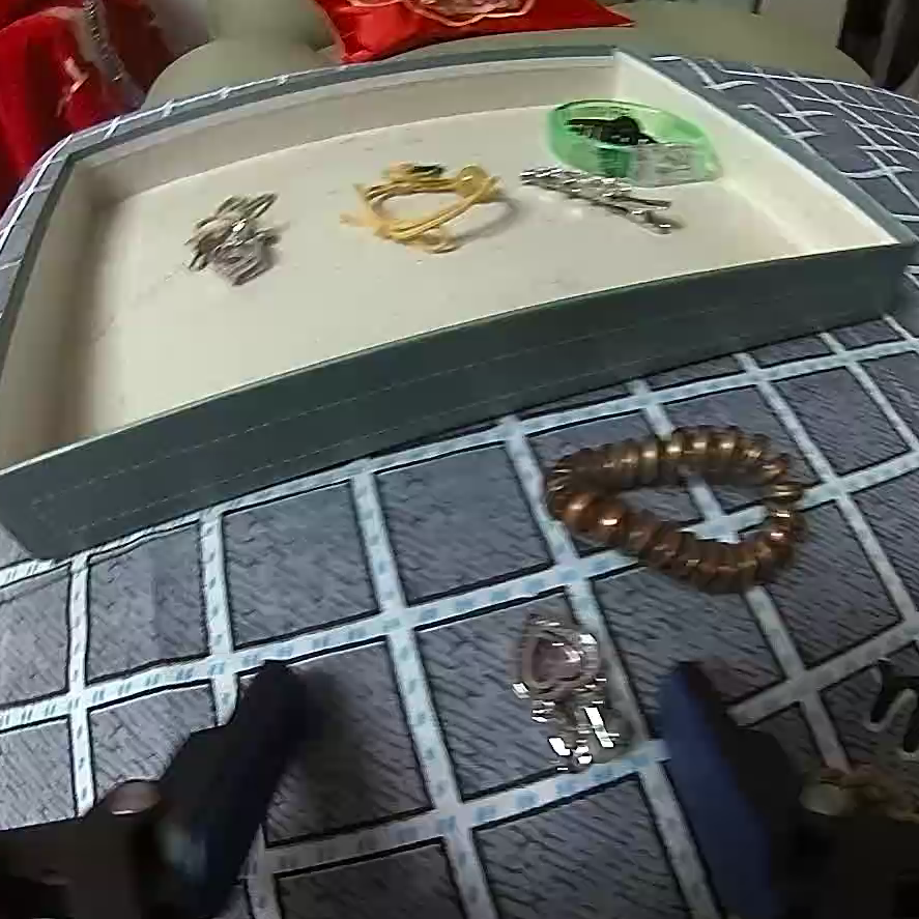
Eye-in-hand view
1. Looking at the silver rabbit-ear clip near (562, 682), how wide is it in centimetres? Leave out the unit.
1.7
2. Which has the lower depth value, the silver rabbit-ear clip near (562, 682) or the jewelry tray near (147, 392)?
silver rabbit-ear clip
